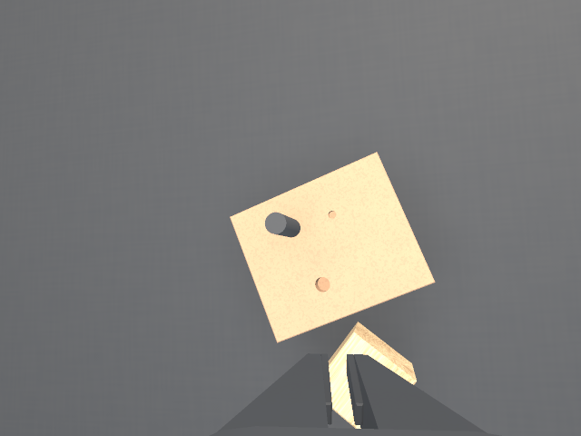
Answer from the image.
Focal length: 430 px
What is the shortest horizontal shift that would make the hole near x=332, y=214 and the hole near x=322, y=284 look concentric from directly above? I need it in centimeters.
4
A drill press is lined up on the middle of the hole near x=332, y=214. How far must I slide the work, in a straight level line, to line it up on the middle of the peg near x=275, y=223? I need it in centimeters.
2
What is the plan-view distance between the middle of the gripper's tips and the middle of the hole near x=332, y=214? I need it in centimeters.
6
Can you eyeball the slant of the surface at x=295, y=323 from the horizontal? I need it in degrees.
0
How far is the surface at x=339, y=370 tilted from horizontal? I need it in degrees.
0
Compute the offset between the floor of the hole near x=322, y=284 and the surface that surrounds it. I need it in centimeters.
1
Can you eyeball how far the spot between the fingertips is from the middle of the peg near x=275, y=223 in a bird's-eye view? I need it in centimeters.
6
